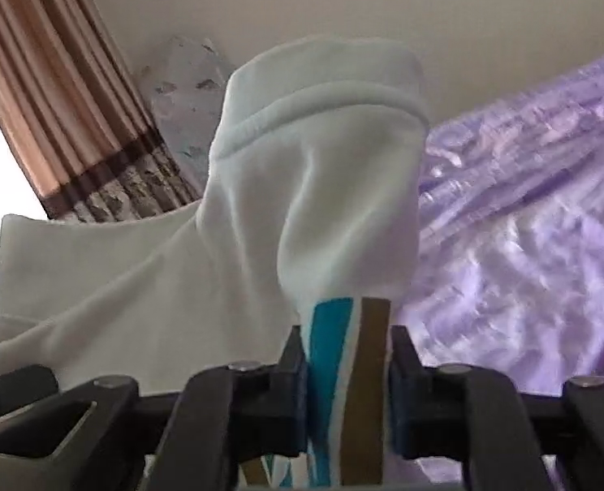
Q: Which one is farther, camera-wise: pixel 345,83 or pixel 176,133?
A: Between pixel 345,83 and pixel 176,133, the object deeper in the scene is pixel 176,133.
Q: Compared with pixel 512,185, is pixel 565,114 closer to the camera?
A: no
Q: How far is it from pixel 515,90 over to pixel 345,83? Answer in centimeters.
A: Taking depth into account, pixel 515,90 and pixel 345,83 are 189.8 centimetres apart.
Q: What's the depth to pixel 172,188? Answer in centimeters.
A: In this image, the depth of pixel 172,188 is roughly 214.0 centimetres.
